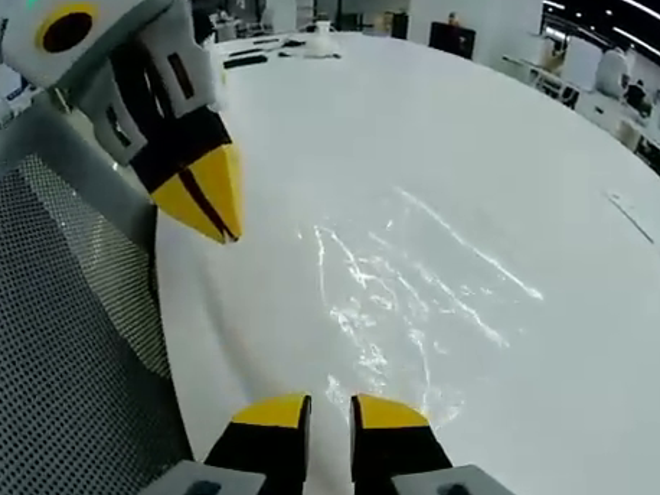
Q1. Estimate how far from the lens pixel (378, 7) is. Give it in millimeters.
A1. Depth: 4079 mm.

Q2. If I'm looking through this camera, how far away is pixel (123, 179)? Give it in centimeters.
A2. Maybe 22.2 cm.

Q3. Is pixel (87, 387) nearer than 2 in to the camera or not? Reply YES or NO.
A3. NO

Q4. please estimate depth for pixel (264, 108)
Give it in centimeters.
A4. Its depth is about 43.4 cm.

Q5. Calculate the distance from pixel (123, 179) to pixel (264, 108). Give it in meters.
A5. roughly 0.276 m

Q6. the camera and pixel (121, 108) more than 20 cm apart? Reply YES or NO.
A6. NO

